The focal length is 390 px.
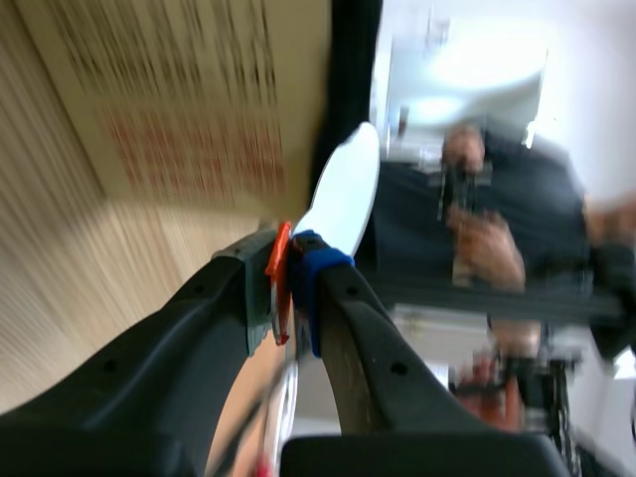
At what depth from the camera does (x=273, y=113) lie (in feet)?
0.43

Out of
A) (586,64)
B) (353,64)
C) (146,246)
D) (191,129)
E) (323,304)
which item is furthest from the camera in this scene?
(586,64)

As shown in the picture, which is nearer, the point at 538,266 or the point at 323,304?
the point at 323,304

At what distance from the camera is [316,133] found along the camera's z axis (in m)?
0.13

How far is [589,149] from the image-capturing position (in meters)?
2.53

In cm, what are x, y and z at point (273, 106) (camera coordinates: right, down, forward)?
(-1.7, -4.3, 12.9)

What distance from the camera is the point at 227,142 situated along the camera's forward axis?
14.3cm

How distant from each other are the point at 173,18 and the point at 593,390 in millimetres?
3117

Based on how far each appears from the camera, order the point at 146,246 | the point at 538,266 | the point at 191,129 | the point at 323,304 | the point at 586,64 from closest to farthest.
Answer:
the point at 323,304
the point at 191,129
the point at 146,246
the point at 538,266
the point at 586,64

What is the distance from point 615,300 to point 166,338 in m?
0.94

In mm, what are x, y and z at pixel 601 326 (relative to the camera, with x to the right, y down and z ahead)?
(556, 181, 769)

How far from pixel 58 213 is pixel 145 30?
3.29 inches

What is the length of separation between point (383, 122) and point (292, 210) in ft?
9.56

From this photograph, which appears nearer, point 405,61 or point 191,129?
point 191,129

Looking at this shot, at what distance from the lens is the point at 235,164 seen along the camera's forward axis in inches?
5.85

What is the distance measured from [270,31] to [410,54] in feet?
9.71

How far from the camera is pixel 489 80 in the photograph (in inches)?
110.11

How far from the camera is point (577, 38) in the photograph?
2426 millimetres

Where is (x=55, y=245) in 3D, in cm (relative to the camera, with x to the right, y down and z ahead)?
(-11.0, 0.4, 15.7)

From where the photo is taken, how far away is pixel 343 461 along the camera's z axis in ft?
0.13

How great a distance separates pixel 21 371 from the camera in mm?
148

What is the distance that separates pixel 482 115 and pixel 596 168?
930 mm

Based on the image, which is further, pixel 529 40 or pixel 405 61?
pixel 405 61
